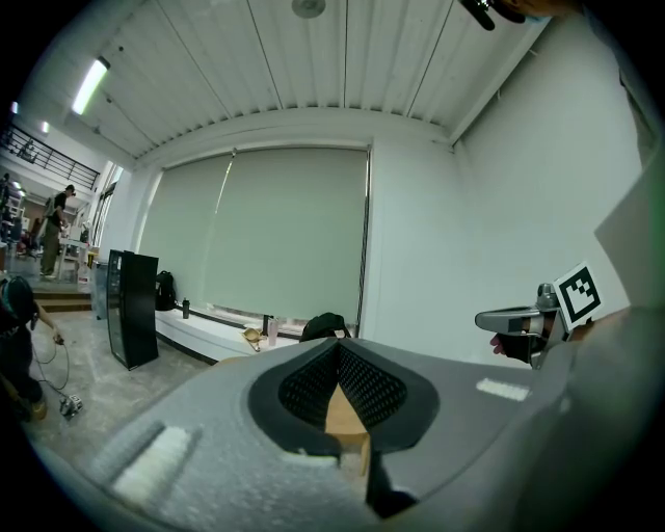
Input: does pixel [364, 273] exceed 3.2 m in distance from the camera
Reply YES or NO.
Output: NO
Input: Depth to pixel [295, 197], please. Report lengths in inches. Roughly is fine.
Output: 60 in, roughly.
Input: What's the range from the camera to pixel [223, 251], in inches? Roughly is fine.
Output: Maybe 59 in.
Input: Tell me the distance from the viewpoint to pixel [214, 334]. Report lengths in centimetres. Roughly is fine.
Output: Roughly 123 cm from the viewpoint.
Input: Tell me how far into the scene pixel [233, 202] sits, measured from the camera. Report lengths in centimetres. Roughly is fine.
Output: It's about 154 cm away.
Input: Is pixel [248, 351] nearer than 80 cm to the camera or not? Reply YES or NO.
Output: NO
